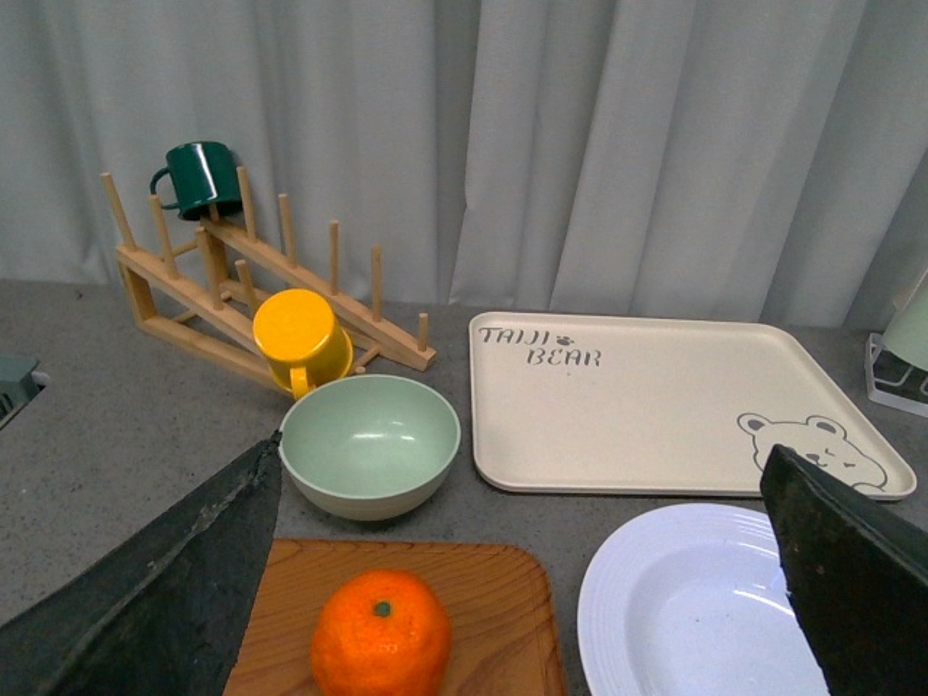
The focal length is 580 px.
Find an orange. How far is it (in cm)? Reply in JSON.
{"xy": [380, 632], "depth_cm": 28.5}
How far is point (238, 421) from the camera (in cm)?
52.6
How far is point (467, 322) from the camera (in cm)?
69.8
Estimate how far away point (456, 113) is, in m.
0.617
